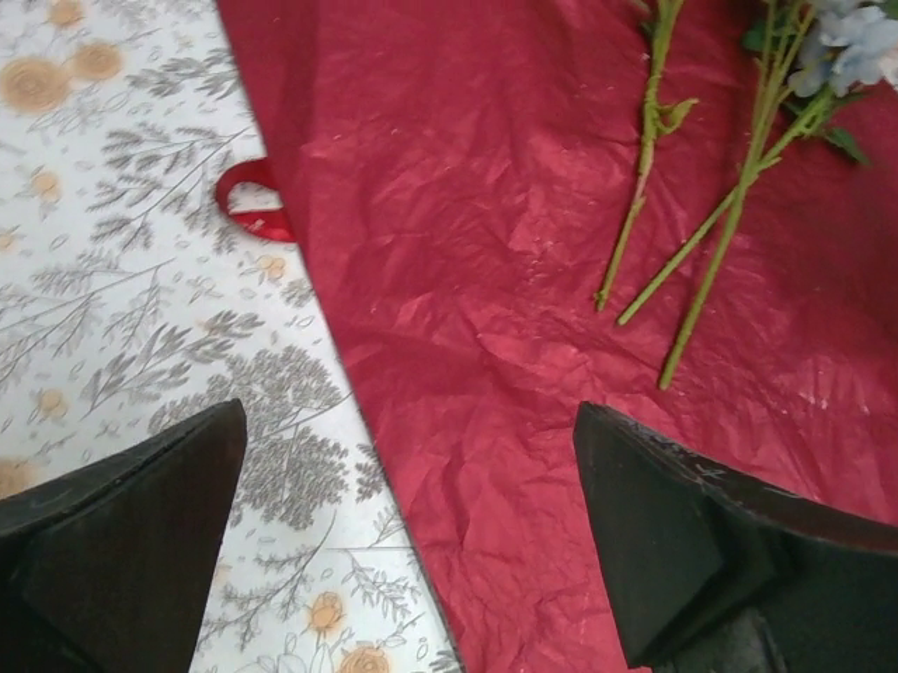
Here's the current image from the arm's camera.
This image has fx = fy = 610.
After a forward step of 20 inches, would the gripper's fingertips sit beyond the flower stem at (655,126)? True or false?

true

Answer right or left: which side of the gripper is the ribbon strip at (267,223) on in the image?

left

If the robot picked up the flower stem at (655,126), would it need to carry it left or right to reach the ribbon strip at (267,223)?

left

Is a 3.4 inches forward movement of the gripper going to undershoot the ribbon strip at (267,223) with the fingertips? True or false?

true

